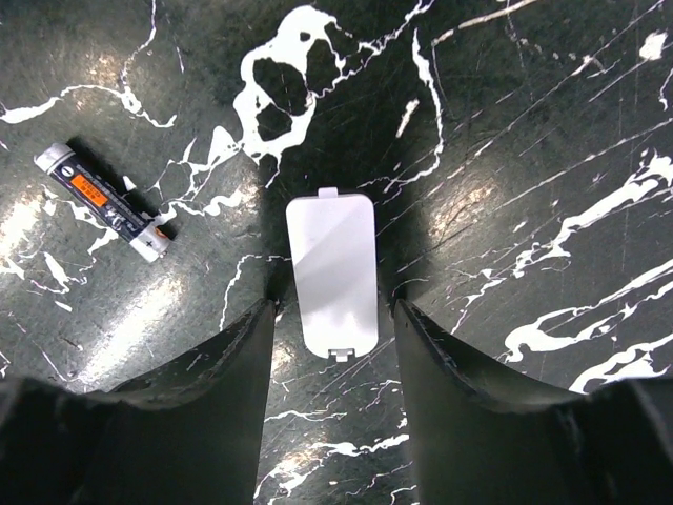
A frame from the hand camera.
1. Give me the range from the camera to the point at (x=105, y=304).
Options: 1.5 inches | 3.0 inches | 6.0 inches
6.0 inches
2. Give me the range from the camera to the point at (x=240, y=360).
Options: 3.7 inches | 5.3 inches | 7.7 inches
3.7 inches
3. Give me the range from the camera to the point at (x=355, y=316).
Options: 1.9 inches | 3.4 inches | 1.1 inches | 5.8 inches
5.8 inches
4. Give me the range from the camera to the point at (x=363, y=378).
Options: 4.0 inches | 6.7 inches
6.7 inches
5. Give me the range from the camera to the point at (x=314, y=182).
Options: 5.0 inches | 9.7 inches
5.0 inches
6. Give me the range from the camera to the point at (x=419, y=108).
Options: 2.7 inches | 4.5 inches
4.5 inches
